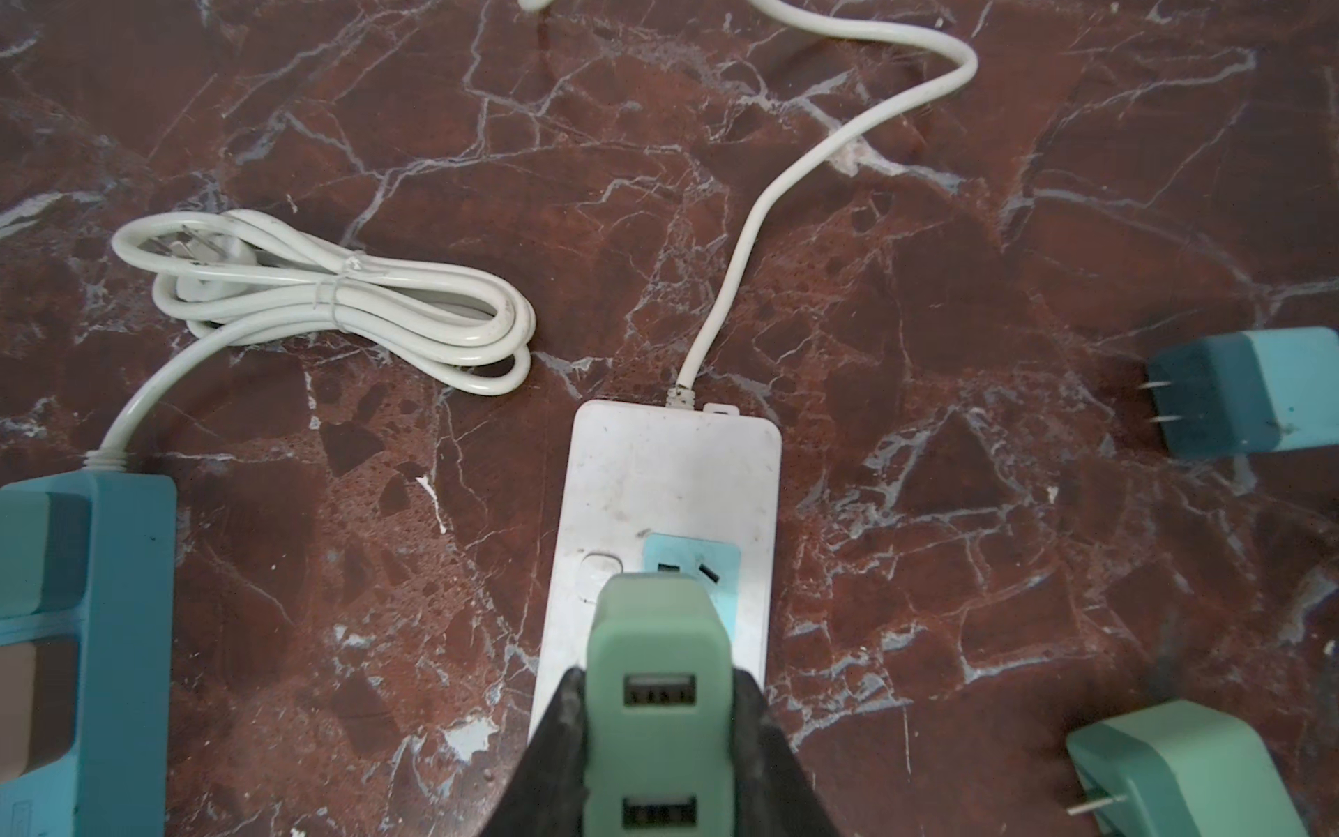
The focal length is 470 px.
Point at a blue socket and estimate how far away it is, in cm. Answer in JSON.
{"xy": [713, 562], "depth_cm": 16.7}
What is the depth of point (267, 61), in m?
0.27
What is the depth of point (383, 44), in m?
0.26
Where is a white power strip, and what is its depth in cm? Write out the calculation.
Position in the image: (653, 471)
Opposite edges: (554, 555), (771, 587)
Size in the image = √((771 − 554)² + (587 − 555)²) = 219 px
Actual size ≈ 7.8 cm
Depth = focal length × actual size / size in the image = 470 × 7.8 / 219 = 16.7 cm
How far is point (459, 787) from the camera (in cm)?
18.8
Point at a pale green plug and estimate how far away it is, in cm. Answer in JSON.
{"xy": [656, 653], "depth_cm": 8.3}
